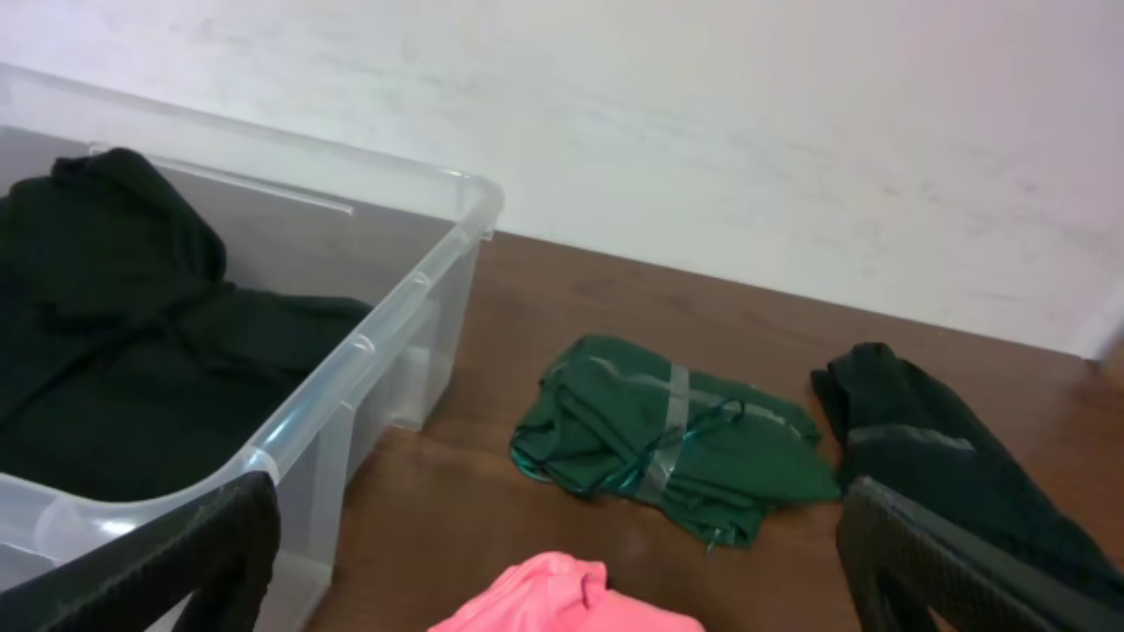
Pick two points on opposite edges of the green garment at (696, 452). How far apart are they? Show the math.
True size ≈ 16.6 cm
Endpoints: (540, 396), (826, 500)
Apparent size = √((826 - 540)² + (500 - 396)²) = 304 px
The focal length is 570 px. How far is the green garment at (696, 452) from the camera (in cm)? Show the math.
Distance = focal length × true size / apparent size = 570 × 16.6 / 304 = 31.1 cm
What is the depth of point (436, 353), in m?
0.327
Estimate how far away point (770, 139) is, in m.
0.548
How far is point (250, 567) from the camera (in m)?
0.088
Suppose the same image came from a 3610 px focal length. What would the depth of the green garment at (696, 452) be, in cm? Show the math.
Distance = focal length × true size / apparent size = 3610 × 16.6 / 304 = 197.1 cm
